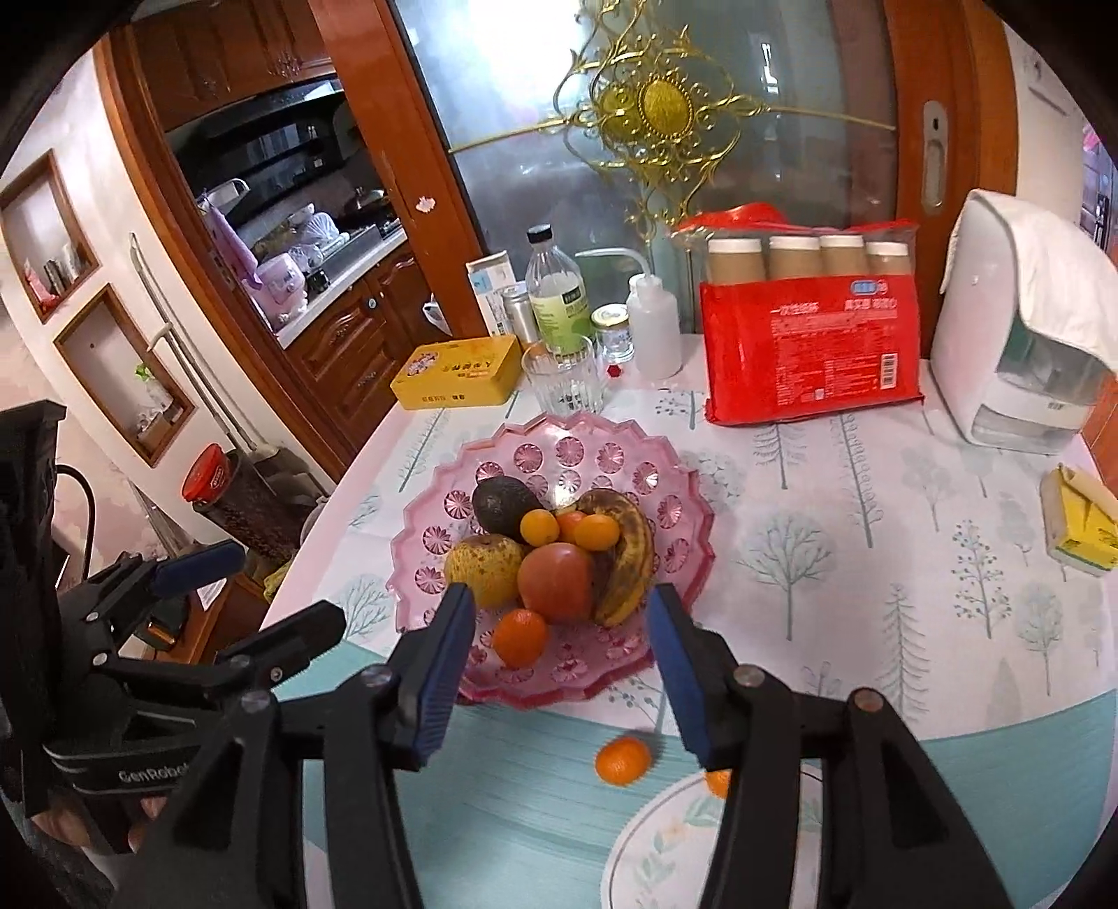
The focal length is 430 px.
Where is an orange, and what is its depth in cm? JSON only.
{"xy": [522, 633], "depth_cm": 29.5}
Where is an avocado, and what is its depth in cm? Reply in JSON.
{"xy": [502, 500], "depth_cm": 37.9}
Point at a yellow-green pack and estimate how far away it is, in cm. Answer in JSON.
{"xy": [475, 370], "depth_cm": 55.4}
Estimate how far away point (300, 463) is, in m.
1.329
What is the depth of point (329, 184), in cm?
151.5
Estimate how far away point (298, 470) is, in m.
1.347
